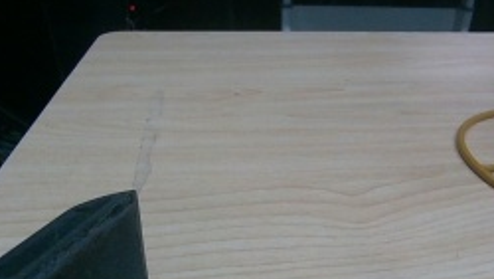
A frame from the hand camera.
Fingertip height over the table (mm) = 69
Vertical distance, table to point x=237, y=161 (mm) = 0
